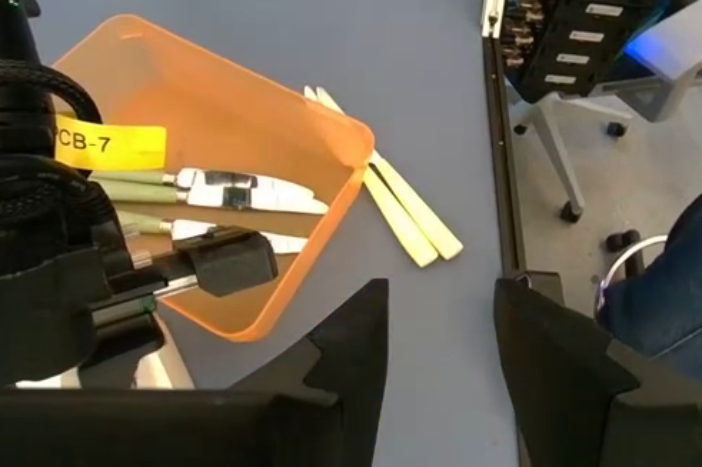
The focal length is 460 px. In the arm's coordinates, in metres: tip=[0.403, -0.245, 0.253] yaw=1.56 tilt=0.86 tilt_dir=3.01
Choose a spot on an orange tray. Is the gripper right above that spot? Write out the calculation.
Orange tray: pixel (295, 112)
Where the gripper would land: (365, 413)
Offset right in the picture ~ -0.068 m
Offset up in the picture ~ 0.224 m
Picture right, in the arm's axes = (cos(yaw), sin(yaw)) = (cos(1.56), sin(1.56)) = (0.011, 1.000)
Picture up, in the arm's axes = (-sin(yaw), cos(yaw)) = (-1.000, 0.011)
Move = offset right * picture right + offset up * picture up = -0.068 * (0.011, 1.000) + 0.224 * (-1.000, 0.011) = (-0.225, -0.066) m
Goal = tip + move = (0.403, -0.245) + (-0.225, -0.066) = (0.178, -0.311) m
Length of the move = sqrt((-0.225)**2 + (-0.066)**2) = 0.234 m
Lined up (within 0.02 m)? 0.234 >= 0.02, so no
